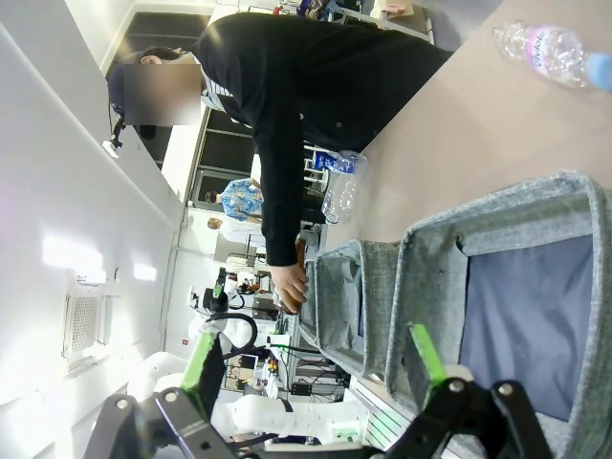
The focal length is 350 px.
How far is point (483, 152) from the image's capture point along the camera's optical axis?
0.407 m

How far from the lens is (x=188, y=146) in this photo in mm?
5516

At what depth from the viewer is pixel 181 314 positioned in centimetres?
529.4

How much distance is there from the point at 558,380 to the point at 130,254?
4202mm

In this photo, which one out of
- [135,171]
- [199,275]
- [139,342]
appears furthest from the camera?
[199,275]

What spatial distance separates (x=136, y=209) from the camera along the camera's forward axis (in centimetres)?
377.5

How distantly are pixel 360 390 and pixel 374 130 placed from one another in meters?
0.785

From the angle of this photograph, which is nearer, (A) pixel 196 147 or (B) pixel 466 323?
(B) pixel 466 323

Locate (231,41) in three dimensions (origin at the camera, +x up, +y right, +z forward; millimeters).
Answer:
(444, -170, 693)

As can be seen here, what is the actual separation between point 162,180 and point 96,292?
209.9cm

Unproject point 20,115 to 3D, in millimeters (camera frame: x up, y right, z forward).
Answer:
(749, -1782, 1515)

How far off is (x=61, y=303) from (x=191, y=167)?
3.730 metres

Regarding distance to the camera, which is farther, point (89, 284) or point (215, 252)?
point (215, 252)

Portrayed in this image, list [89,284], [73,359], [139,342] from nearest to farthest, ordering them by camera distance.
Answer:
[73,359] < [89,284] < [139,342]

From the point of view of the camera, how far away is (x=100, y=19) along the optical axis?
3136 millimetres

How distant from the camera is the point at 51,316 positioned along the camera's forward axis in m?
2.120

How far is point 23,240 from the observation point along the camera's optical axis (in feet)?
5.776

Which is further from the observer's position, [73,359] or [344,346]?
[73,359]

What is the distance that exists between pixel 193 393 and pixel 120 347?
4.228 m

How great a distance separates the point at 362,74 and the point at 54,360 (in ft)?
9.508

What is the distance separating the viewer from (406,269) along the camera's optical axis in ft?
1.387

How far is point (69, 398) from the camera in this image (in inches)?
89.07

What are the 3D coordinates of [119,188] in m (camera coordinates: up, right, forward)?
(0.487, -1.963, 3.236)
